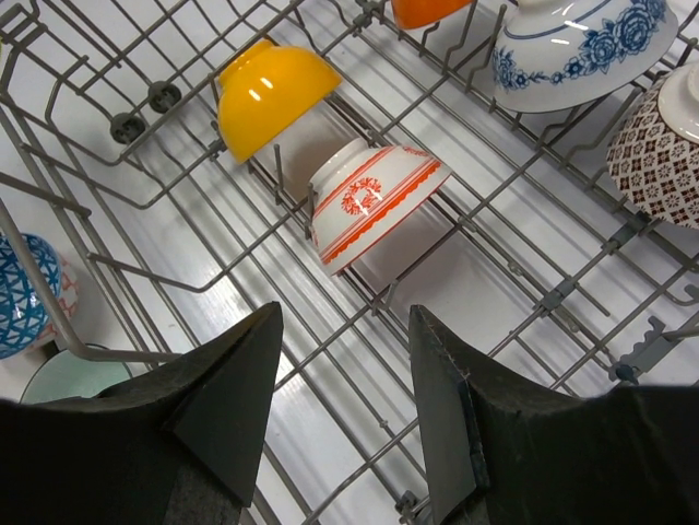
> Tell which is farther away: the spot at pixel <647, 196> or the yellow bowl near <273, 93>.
the yellow bowl near <273, 93>
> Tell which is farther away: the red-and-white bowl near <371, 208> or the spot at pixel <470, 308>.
the spot at pixel <470, 308>
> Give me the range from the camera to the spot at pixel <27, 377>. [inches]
16.2 inches
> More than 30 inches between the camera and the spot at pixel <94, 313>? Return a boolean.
false
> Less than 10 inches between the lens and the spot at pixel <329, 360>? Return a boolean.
false
